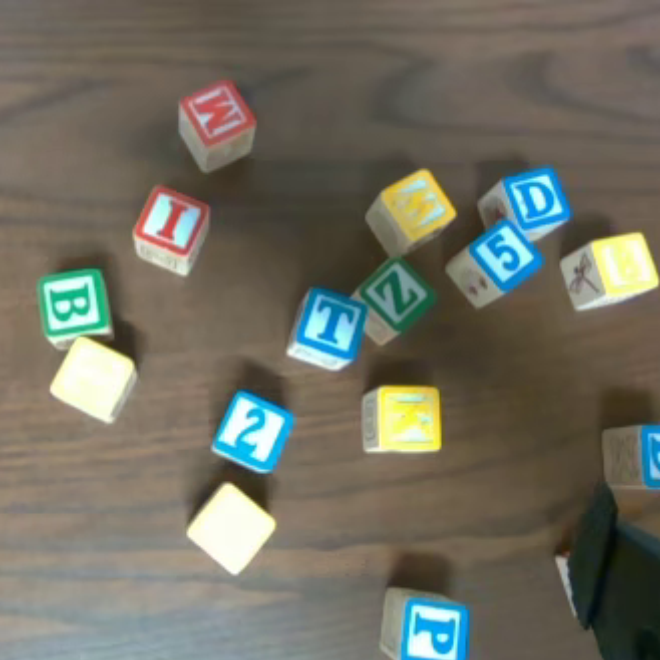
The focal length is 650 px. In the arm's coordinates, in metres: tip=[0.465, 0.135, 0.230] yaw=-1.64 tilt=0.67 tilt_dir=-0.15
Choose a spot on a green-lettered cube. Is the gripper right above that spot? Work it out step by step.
Green-lettered cube: at (73, 291)
Going straight down, the gripper lands at: (204, 544)
Gap right in the image: about -0.064 m
Gap up in the image: about 0.115 m
Image right, in the arm's axes = (cos(yaw), sin(yaw)) = (cos(-1.64), sin(-1.64)) = (-0.069, -0.998)
Image up, in the arm's axes = (-sin(yaw), cos(yaw)) = (0.998, -0.069)
Move = gap right * image right + gap up * image up = -0.064 * (-0.069, -0.998) + 0.115 * (0.998, -0.069) = (0.119, 0.056) m
Target = tip + move = (0.465, 0.135) + (0.119, 0.056) = (0.584, 0.191) m
Length of the move = sqrt(0.119^2 + 0.056^2) = 0.132 m
Lined up (within 0.02 m)? 0.132 >= 0.02, so no
